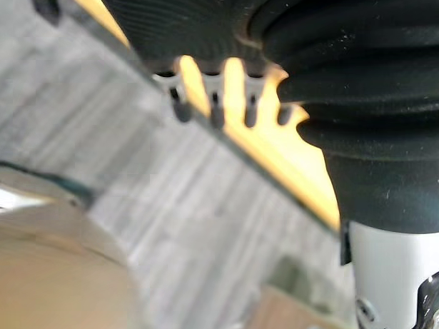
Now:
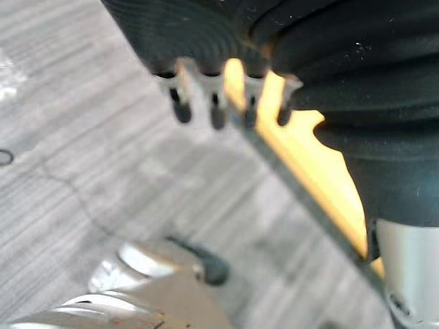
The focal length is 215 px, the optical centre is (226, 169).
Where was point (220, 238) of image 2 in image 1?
[183, 219]
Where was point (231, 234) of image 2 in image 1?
[192, 214]
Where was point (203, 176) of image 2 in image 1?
[153, 165]
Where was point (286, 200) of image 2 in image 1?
[236, 171]
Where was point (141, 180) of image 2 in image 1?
[85, 184]
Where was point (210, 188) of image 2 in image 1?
[163, 175]
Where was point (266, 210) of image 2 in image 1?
[220, 184]
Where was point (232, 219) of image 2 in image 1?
[190, 200]
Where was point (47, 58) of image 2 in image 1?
out of view
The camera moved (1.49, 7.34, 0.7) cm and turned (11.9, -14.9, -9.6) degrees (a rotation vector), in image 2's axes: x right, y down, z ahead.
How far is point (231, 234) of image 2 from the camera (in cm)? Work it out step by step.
Same point in image 1: (192, 214)
Lens distortion: small
Without the rotation = (192, 214) rotated by (-11.9, 14.9, 9.6) degrees = (236, 261)
Disparity in y = 261 - 234 = 27 px
Pixels from centre = 261 - 169 = 92 px
Depth = (focal length * move down - pixels from centre * move ahead) / disparity = (215 * 7.34 - 92 * 0.7) / 27 = (1578.1 - 64.4) / 27 = 1513.7 / 27 = 56.1 cm
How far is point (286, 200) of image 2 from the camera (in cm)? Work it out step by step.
Same point in image 1: (236, 171)
Lens distortion: small
Without the rotation = (236, 171) rotated by (-11.9, 14.9, 9.6) degrees = (291, 224)
Disparity in y = 224 - 200 = 24 px
Pixels from centre = 224 - 169 = 55 px
Depth = (focal length * move down - pixels from centre * move ahead) / disparity = (215 * 7.34 - 55 * 0.7) / 24 = (1578.1 - 38.5) / 24 = 1539.6 / 24 = 64.1 cm
